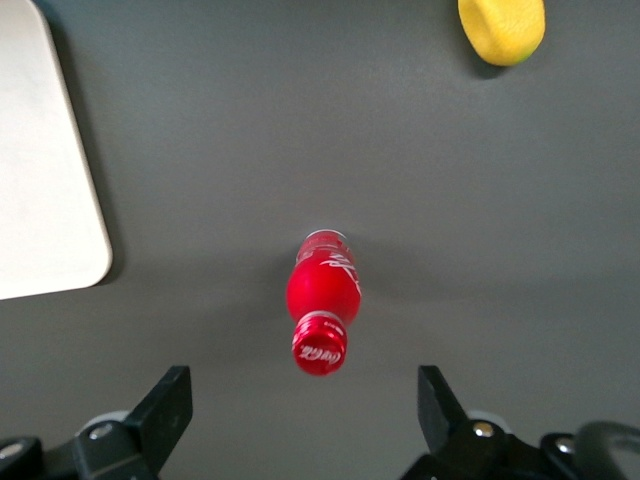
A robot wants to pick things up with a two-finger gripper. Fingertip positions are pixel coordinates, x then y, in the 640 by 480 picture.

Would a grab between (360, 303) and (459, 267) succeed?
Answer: No

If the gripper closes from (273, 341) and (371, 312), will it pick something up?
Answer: Yes

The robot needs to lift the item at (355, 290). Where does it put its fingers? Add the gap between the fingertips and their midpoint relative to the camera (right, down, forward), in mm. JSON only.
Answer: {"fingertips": [[275, 309], [366, 309]], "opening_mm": 48, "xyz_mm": [-2, 37, 205]}

